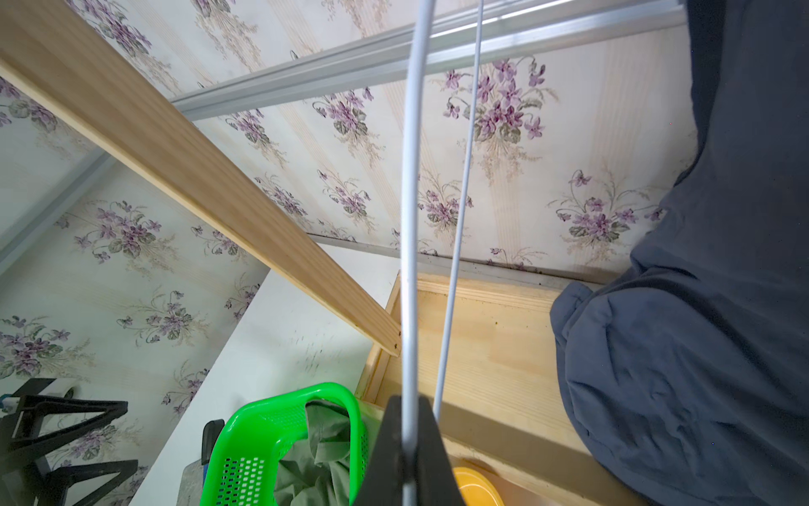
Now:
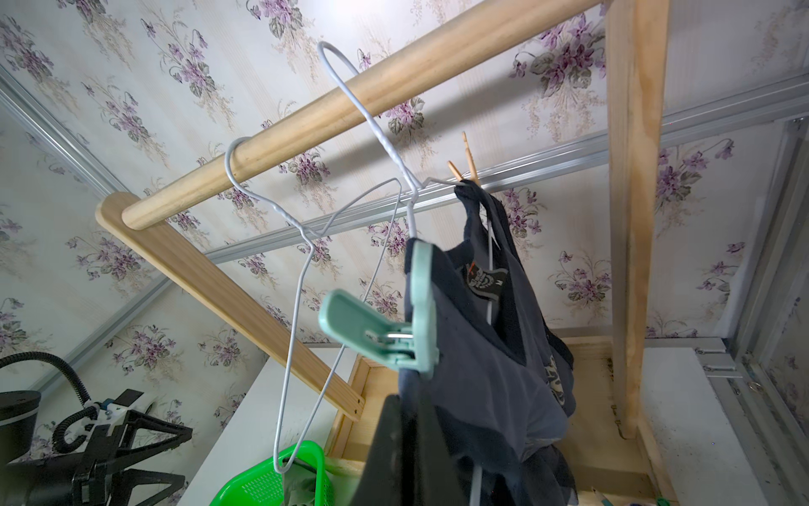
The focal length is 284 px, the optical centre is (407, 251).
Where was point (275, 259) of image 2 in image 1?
[280, 122]
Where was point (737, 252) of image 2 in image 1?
out of view
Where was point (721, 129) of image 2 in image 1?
out of view
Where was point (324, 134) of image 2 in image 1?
out of view
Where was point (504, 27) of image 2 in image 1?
out of view
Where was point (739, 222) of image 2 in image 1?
out of view
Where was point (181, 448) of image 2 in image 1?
[192, 339]
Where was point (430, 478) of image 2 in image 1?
on the gripper
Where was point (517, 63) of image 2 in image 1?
out of view
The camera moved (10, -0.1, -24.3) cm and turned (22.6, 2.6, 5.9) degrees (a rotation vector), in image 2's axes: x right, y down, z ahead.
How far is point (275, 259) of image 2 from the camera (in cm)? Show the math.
In image 1: (280, 122)
Lens distortion: small, but non-square pixels can throw off triangulation
Estimated depth ≈ 75.7 cm
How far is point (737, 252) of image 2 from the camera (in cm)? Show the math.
In image 1: out of view, so can't triangulate
Estimated depth ≈ 41.4 cm
